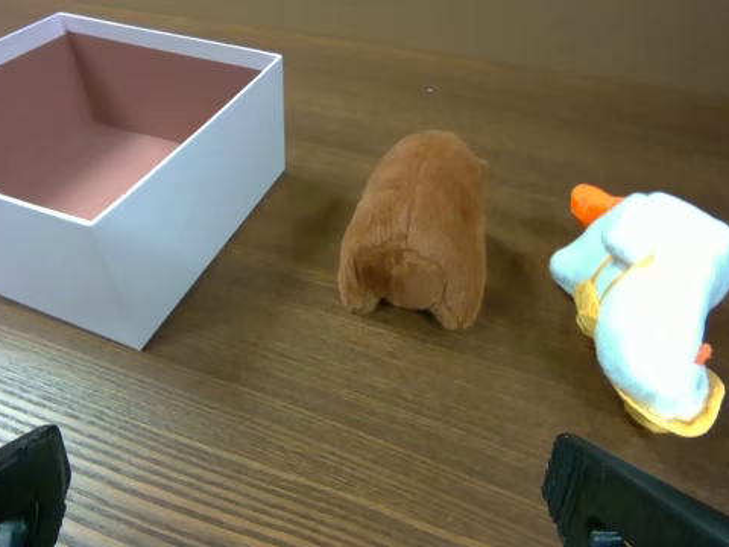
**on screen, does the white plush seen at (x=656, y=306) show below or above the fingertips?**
above

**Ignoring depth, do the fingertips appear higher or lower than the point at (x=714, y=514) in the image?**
higher

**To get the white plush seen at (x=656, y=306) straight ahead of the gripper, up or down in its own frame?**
down

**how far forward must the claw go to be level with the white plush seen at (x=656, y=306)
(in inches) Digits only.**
4.9

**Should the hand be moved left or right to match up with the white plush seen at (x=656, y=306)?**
right

